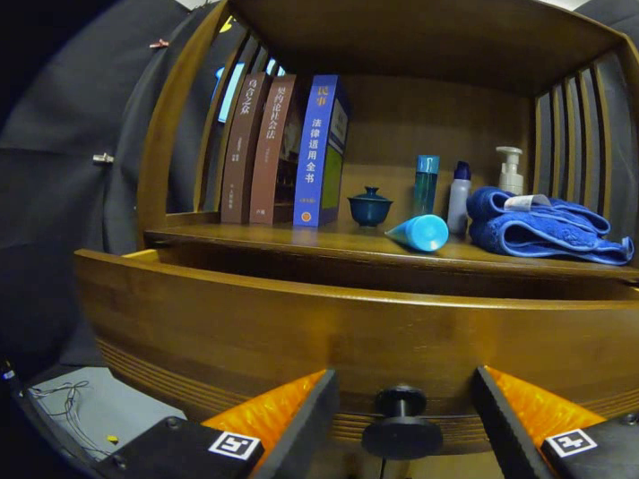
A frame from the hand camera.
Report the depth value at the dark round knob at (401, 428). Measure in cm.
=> About 10.1 centimeters from the camera.
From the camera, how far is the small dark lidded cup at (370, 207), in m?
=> The depth is 0.397 meters.
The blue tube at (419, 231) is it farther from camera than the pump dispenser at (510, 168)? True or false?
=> false
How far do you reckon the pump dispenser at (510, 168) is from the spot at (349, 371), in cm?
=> roughly 42.5 centimeters
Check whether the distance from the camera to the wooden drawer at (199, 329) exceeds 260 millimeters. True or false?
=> false
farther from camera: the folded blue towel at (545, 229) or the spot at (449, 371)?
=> the folded blue towel at (545, 229)
